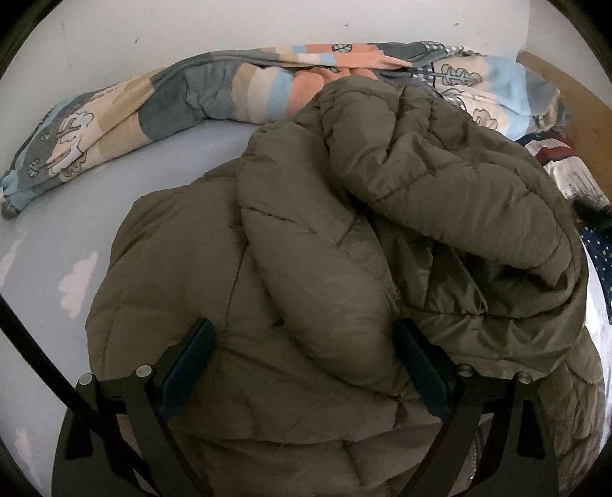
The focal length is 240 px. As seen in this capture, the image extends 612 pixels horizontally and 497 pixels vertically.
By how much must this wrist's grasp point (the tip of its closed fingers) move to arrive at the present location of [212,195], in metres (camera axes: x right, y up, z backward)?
(-0.065, 0.077, -0.023)

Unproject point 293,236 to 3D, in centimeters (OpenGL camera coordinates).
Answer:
(-0.5, 0.8, -10.4)

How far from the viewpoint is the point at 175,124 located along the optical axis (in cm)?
33.8

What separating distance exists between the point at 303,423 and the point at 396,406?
41 mm

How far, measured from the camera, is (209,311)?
0.333 feet

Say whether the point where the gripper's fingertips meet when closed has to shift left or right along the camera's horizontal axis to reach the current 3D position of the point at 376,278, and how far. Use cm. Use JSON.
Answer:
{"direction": "right", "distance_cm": 3.4}

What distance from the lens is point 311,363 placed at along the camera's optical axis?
0.09 meters

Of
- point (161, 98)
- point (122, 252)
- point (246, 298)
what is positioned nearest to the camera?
point (246, 298)

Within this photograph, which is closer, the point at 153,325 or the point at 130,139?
the point at 153,325

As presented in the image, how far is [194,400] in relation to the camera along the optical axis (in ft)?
0.26

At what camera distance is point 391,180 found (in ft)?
0.32

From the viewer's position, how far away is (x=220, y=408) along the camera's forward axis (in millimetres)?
78

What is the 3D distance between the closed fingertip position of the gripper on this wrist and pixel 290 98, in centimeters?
33.0

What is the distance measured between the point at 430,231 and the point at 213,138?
37.7 centimetres

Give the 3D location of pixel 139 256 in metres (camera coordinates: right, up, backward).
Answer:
(-0.105, -0.001, -0.125)

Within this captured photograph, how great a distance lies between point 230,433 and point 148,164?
0.40 m

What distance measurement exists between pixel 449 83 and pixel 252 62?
404 mm

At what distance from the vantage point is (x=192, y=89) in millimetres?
295

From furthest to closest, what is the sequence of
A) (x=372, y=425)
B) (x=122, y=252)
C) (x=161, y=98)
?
(x=161, y=98) → (x=122, y=252) → (x=372, y=425)

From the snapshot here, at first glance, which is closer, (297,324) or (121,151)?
(297,324)

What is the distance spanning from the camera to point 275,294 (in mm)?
100

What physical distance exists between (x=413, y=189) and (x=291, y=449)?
0.12 m

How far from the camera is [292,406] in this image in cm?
7.9

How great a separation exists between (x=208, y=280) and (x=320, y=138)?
107 mm

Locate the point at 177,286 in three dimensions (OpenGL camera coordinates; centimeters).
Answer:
(-6.5, -1.6, -10.8)

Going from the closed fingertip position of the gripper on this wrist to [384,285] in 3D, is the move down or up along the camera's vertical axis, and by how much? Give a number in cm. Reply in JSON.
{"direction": "up", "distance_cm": 2.0}

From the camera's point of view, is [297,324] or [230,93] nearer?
[297,324]
